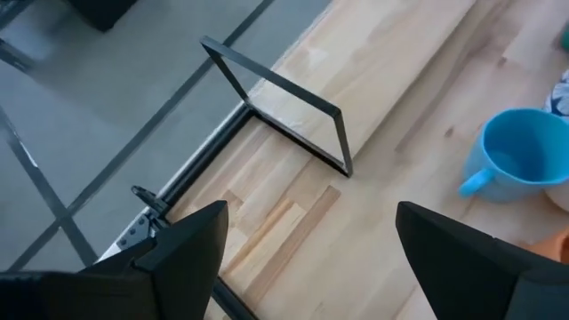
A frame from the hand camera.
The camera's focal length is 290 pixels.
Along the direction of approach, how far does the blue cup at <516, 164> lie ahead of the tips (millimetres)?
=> Approximately 242 mm.
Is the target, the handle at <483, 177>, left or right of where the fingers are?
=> Right for the handle at <483, 177>.
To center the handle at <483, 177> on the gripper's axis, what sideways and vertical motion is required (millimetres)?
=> Aligning the claw with the handle at <483, 177> in the tool frame takes 194 mm right and 61 mm down.
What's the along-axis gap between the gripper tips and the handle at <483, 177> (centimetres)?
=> Close to 17.9 cm.
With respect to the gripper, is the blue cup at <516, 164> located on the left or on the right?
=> Right.
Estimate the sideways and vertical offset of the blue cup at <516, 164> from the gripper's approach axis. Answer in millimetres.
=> The gripper should go 280 mm right and 70 mm down.
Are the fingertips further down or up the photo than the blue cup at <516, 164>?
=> In the photo, the fingertips appear further down.
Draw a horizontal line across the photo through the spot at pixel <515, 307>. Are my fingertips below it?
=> No.
